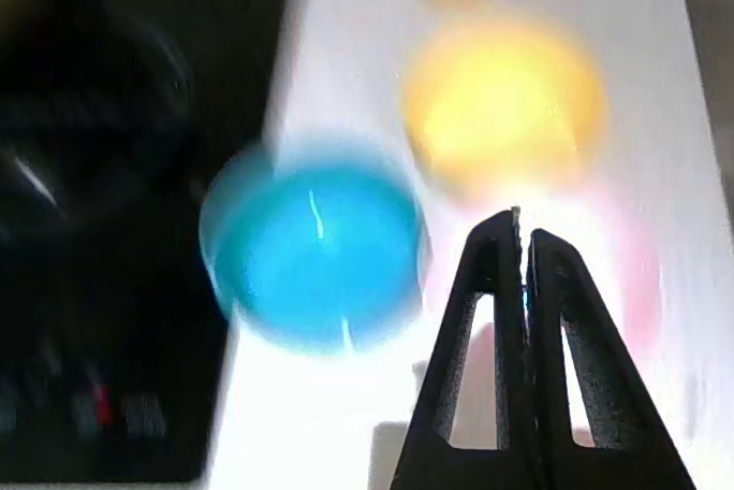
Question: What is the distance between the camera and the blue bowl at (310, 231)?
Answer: It's roughly 41.1 centimeters from the lens.

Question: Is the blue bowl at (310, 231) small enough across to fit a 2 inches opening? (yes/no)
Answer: No.

